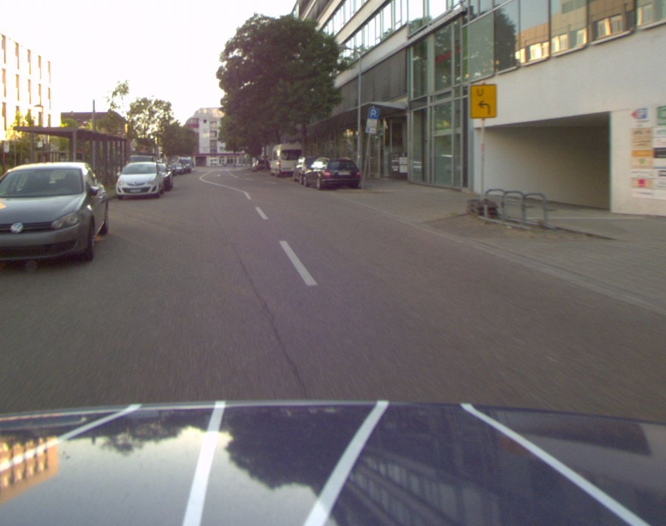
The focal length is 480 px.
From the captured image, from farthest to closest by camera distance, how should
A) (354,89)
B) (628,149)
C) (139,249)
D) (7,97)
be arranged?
(7,97) → (354,89) → (628,149) → (139,249)

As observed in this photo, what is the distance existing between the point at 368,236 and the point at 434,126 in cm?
1315

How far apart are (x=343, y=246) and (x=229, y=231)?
2.85 meters

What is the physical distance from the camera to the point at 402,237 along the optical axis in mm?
9865

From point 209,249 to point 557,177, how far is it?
616 inches

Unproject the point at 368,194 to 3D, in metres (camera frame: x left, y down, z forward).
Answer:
(-1.16, -2.61, 18.90)

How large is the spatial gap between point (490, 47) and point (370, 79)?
13127 mm

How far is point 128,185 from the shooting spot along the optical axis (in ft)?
56.0

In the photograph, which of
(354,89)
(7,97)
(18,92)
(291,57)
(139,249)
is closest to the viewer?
(139,249)

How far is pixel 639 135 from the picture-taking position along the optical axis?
12160mm

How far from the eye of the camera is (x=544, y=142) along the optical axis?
19.4 m

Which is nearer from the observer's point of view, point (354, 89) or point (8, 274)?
point (8, 274)

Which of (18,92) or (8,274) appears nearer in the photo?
(8,274)

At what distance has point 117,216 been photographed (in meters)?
12.7

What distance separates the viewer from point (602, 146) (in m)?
19.9

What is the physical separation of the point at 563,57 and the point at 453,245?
321 inches

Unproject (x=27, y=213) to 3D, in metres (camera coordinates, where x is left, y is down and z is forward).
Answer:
(4.32, -0.61, 6.03)

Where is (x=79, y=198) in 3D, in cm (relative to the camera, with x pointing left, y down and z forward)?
(425, -98, 731)

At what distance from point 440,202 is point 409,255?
842cm

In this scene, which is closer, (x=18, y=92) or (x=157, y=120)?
(x=157, y=120)

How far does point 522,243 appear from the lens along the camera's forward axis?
30.1 ft

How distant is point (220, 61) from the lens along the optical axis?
27.7m

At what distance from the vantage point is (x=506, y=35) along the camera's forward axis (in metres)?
15.9
